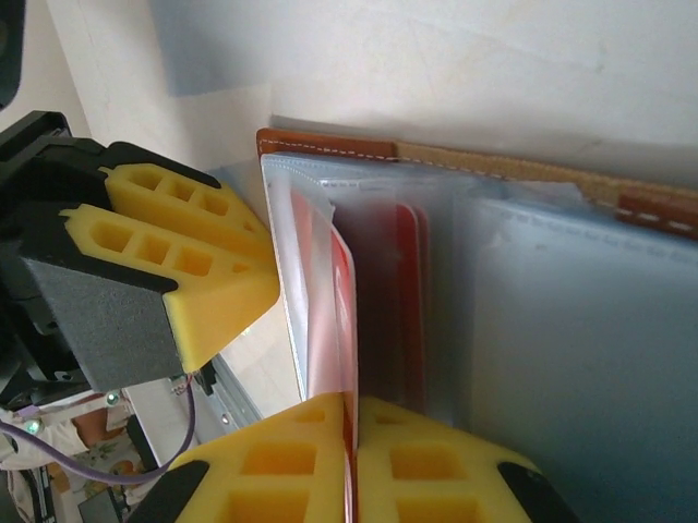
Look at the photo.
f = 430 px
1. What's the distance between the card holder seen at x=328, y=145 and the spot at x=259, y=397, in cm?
Around 19.3 cm
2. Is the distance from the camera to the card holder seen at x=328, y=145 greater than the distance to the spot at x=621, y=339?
Yes
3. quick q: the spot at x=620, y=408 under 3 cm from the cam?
No
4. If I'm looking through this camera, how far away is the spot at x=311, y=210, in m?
Around 0.098 m
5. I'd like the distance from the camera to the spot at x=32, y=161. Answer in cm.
Around 13.0 cm
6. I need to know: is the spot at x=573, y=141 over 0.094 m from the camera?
No
